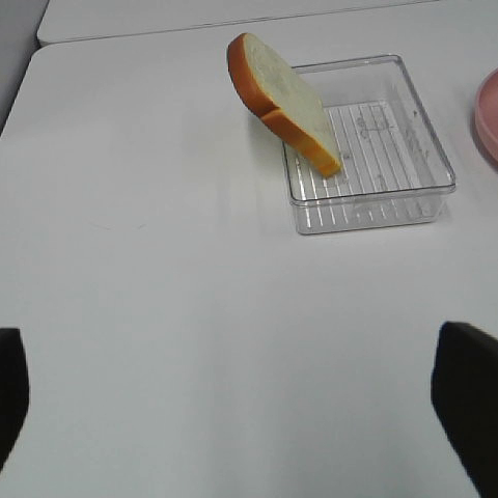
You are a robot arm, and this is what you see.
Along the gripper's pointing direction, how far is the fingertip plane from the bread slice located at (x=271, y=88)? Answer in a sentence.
In the pointing direction, the distance still to close between the jaws and the bread slice located at (x=271, y=88) is 13.6 in.
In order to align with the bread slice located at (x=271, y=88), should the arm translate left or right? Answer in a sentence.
The lateral correction needed for the bread slice located at (x=271, y=88) is to the right.
